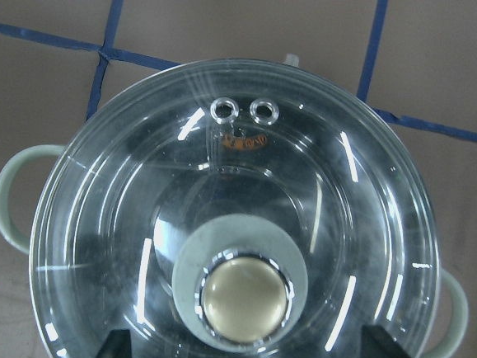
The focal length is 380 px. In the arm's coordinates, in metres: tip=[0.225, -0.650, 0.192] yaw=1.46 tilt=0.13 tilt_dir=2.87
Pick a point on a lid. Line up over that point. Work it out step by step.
Lid: at (243, 223)
Spot straight below the gripper: (242, 334)
Error right in the picture ≈ 0.004 m
Error up in the picture ≈ 0.046 m
Picture right, in the arm's axes = (cos(yaw), sin(yaw)) = (cos(1.46), sin(1.46)) = (0.111, 0.994)
Picture up, in the arm's axes = (-sin(yaw), cos(yaw)) = (-0.994, 0.111)
Move = error right × picture right + error up × picture up = 0.004 × (0.111, 0.994) + 0.046 × (-0.994, 0.111) = (-0.045, 0.009) m
New position = tip + move = (0.225, -0.650) + (-0.045, 0.009) = (0.180, -0.641) m
Distance to move = √((-0.045)² + 0.009²) = 0.046 m
Already lined up (within 0.02 m)? 0.046 ≥ 0.02, so no
